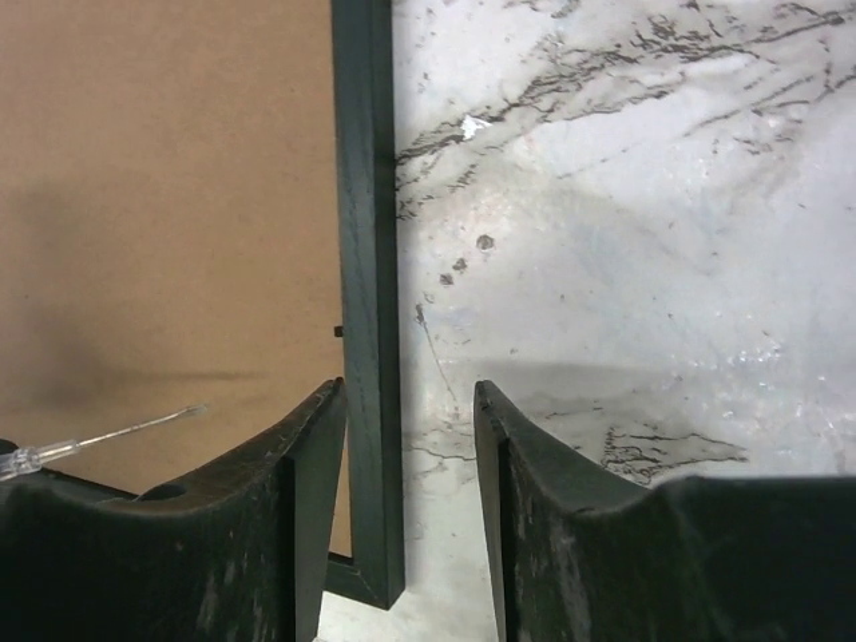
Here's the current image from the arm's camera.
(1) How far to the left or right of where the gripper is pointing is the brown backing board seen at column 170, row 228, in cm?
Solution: 10.4 centimeters to the left
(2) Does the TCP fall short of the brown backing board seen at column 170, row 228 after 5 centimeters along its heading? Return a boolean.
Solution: true
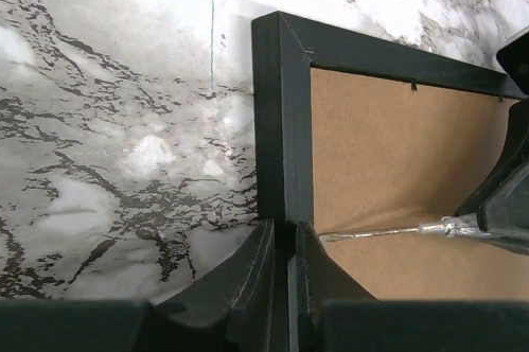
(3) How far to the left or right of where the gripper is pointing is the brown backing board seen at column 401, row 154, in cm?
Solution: 5.5 centimeters to the right
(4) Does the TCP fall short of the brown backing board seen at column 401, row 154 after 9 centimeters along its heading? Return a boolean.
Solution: false
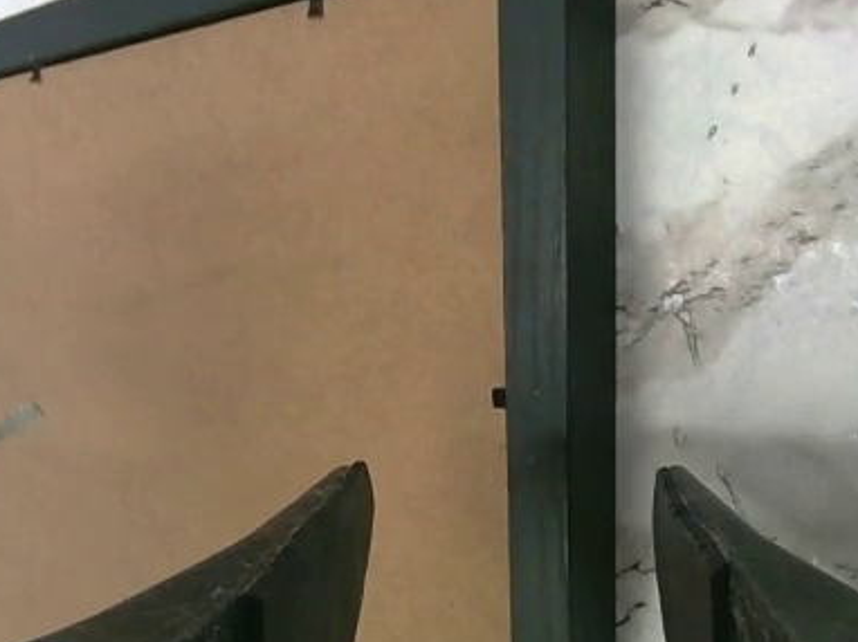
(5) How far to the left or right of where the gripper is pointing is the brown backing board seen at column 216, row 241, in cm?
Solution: 7.9 centimeters to the left
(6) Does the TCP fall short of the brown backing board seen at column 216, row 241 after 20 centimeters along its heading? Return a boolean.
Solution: false
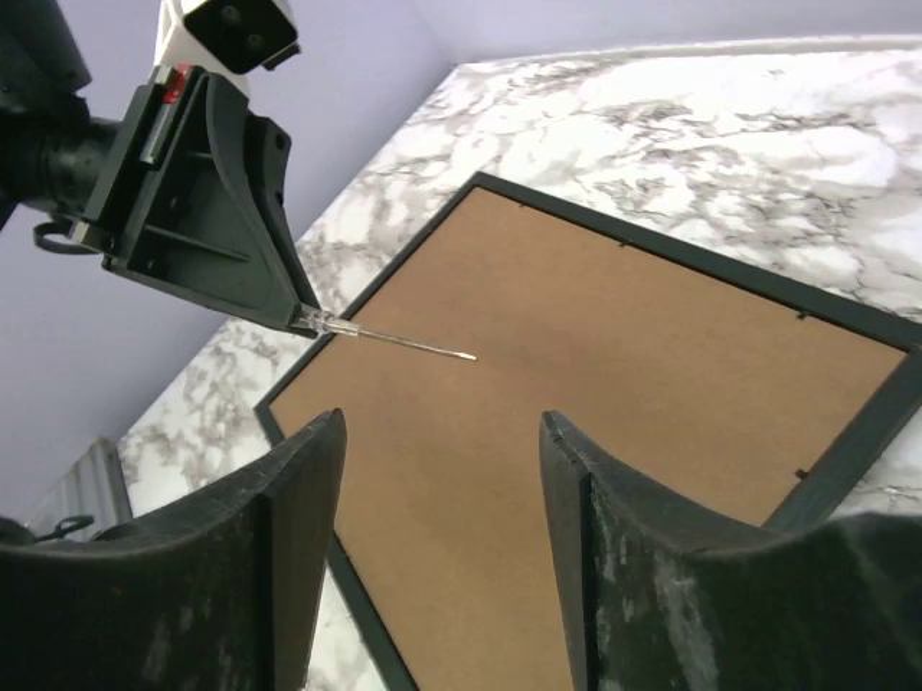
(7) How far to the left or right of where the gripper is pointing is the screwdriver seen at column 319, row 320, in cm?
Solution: 5.5 centimeters to the left
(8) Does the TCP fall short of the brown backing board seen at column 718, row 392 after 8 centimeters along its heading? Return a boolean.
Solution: true
